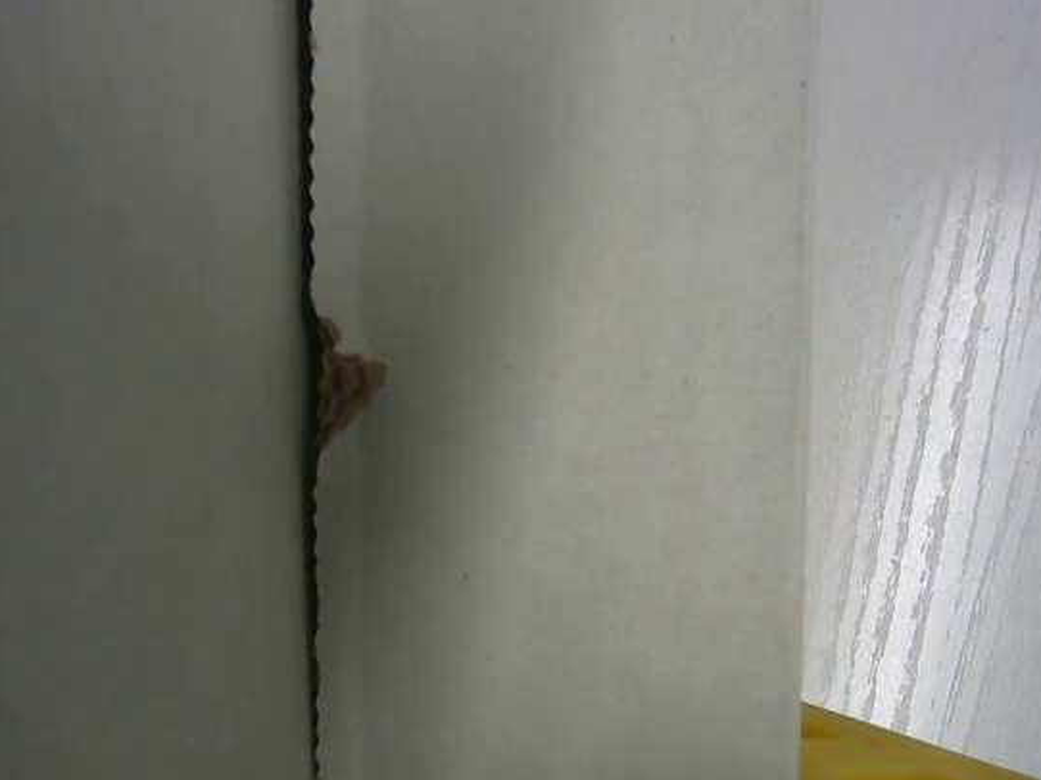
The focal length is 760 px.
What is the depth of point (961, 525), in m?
0.156
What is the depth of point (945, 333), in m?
0.156
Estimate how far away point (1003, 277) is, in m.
0.156
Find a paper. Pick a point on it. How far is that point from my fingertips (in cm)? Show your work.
Where the fingertips would meet: at (556, 725), depth ≈ 9.3 cm
Paper: at (557, 191), depth ≈ 5.8 cm
Forward = object depth - fingertip depth = 5.8 - 9.3 = -3.5 cm
Right of the fingertips ≈ -0.1 cm
Down from the fingertips ≈ -5.4 cm
Total distance = sqrt(forward^2 + right^2 + down^2) = sqrt((-3.5)^2 + (-0.1)^2 + (-5.4)^2) = 6.4 cm
